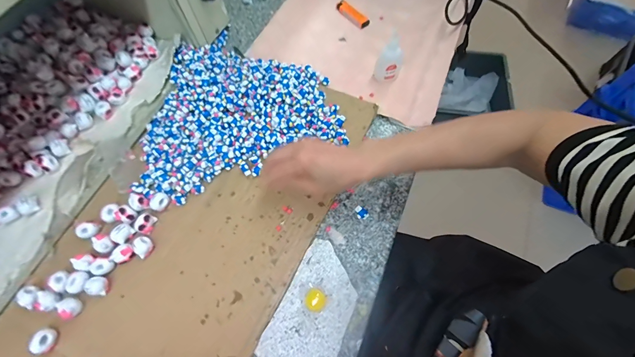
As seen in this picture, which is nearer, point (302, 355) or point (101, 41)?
point (302, 355)

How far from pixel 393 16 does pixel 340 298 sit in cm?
55.0

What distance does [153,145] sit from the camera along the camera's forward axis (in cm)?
46.1

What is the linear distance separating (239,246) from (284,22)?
0.472 metres

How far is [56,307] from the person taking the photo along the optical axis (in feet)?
1.164

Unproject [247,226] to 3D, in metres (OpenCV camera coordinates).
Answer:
(-0.098, 0.068, 0.412)

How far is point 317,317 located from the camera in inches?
14.34

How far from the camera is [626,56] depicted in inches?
54.96

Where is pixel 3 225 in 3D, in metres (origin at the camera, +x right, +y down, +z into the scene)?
(-0.438, 0.065, 0.407)

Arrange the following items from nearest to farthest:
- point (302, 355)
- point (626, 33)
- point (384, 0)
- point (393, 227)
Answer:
point (302, 355), point (393, 227), point (384, 0), point (626, 33)

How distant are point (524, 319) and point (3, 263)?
23.70 inches

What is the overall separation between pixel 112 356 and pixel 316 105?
43.8cm

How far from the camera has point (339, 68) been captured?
544mm

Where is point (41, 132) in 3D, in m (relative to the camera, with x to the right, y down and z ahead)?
(-0.432, -0.071, 0.456)

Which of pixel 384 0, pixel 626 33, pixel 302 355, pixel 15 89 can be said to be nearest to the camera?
pixel 302 355

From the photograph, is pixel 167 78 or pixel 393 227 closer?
pixel 393 227

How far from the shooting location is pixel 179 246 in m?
0.400

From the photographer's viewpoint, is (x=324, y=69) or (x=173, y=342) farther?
(x=324, y=69)

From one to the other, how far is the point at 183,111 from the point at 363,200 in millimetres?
319

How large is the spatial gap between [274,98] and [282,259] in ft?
0.835

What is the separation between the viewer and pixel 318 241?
1.324ft

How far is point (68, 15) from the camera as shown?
0.525 m

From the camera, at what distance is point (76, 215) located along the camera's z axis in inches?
16.39
